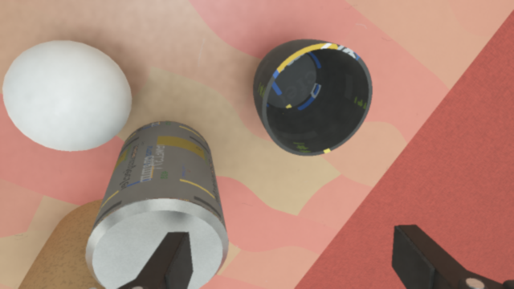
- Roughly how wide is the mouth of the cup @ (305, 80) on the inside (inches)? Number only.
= 3
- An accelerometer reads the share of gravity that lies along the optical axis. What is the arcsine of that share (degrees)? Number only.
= 60
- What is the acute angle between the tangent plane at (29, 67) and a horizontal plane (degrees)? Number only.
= 50
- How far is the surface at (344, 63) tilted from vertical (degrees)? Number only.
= 5
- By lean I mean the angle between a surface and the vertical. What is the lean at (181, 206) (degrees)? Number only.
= 45
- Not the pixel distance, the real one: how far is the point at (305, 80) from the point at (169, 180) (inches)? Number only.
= 5
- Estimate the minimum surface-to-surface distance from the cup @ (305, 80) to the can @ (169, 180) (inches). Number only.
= 2
